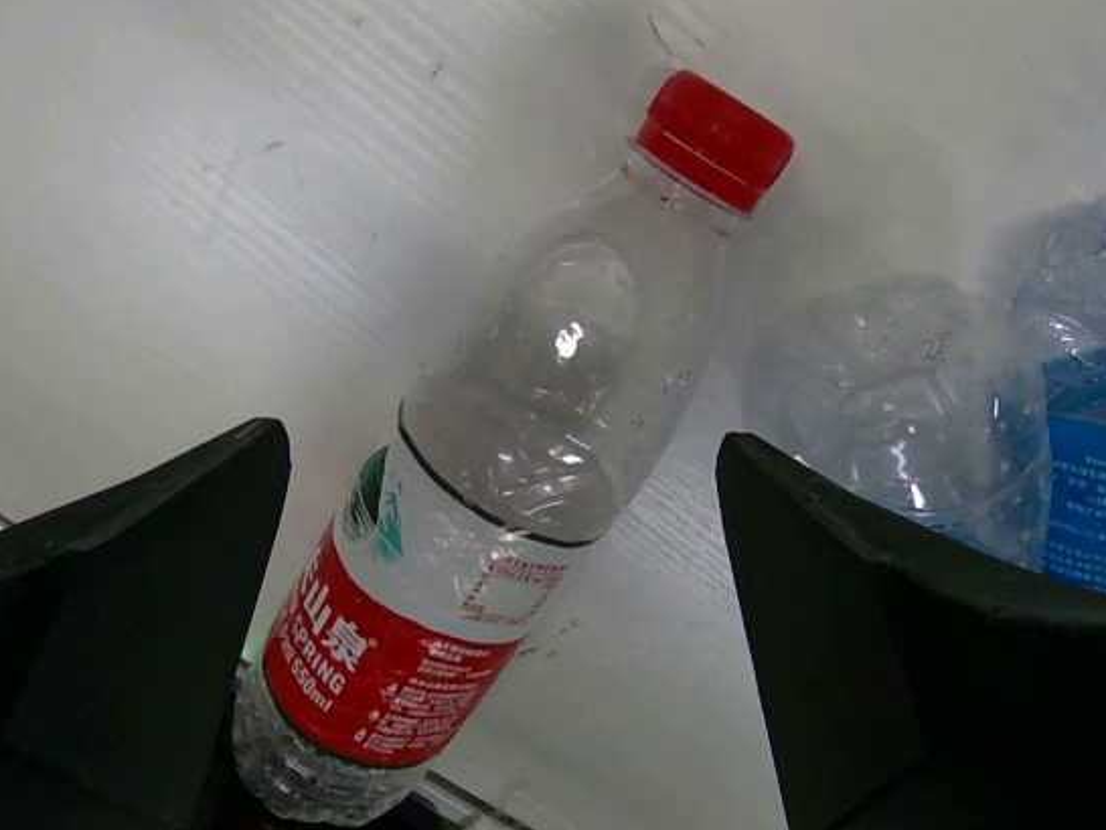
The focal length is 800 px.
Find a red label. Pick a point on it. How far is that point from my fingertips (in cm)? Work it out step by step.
Where the fingertips would meet: at (498, 442), depth: about 14.9 cm
Red label: at (379, 689), depth: about 19.9 cm
Forward = object depth - fingertip depth = 19.9 - 14.9 = 5.0 cm
Right of the fingertips: about -3.2 cm
Down from the fingertips: about 6.8 cm
Straight-line distance = sqrt(forward^2 + right^2 + down^2) = sqrt(5.0^2 + (-3.2)^2 + 6.8^2) = 9.0 cm
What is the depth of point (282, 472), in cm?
15.0
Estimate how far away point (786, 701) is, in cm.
10.8
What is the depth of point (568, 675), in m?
0.272
